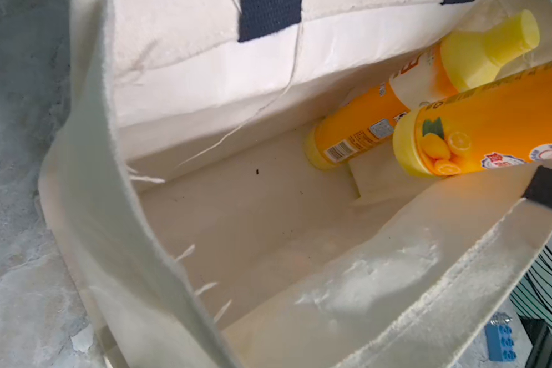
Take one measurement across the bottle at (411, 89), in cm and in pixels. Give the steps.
Actual size: about 23.9 cm
Edge pixels: (304, 149), (535, 21)
Size in pixels = sqrt((535 - 304)^2 + (149 - 21)^2) = 264 px
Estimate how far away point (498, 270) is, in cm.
19.3
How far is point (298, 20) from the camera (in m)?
0.165
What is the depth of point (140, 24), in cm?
10.6
